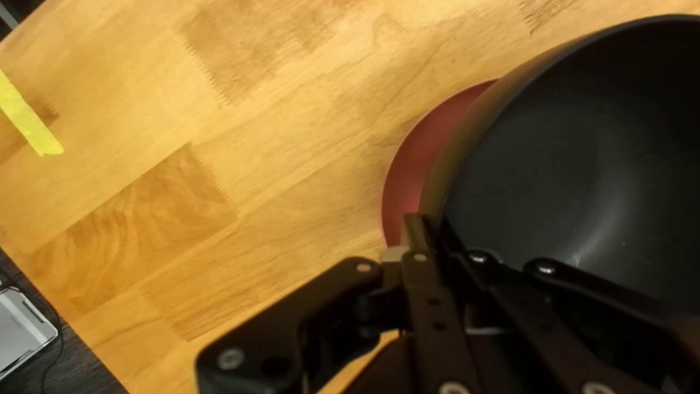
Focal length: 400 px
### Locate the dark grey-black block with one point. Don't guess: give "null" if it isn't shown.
null

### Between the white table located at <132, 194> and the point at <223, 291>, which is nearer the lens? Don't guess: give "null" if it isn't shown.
null

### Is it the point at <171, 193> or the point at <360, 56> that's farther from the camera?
It's the point at <171, 193>.

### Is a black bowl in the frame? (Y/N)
Y

